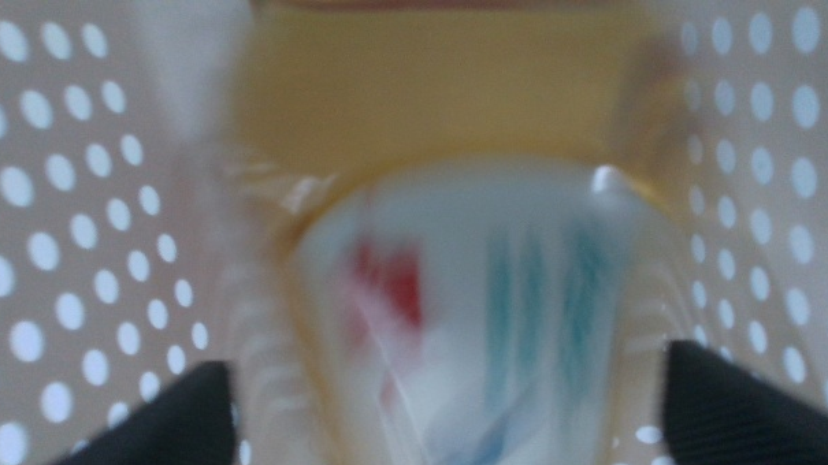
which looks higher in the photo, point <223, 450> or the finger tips The finger tips are higher in the photo.
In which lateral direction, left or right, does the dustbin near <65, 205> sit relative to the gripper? Left, judging by the image.
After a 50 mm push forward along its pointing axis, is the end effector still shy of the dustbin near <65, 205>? yep
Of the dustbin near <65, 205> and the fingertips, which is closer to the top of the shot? The dustbin near <65, 205> is closer to the top edge than the fingertips.
